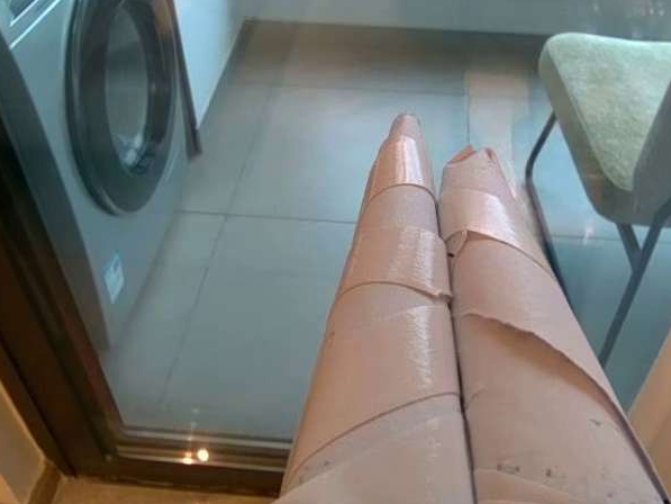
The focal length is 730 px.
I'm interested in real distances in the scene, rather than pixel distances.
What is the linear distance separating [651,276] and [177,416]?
2.796 feet

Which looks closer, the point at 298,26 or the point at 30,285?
the point at 298,26

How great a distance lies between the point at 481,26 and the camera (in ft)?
2.348

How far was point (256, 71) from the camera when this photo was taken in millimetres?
803

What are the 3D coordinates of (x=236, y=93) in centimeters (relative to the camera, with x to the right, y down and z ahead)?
(-11.1, -17.8, 83.0)

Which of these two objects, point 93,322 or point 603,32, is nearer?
point 603,32

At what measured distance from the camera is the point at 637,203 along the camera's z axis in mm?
839

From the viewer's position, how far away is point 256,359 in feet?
3.905

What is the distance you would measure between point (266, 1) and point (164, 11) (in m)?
0.114

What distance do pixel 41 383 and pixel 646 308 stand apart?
0.923 metres

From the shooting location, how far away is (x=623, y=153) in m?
0.794

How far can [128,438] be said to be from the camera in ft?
4.551

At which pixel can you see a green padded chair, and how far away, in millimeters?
(663, 110), 744 millimeters

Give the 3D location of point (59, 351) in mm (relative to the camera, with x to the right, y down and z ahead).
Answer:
(-421, 152, 1139)

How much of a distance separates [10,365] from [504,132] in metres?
0.828

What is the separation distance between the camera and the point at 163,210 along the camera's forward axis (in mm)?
982

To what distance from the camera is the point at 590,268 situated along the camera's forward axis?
36.73 inches

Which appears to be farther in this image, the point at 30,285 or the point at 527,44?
the point at 30,285
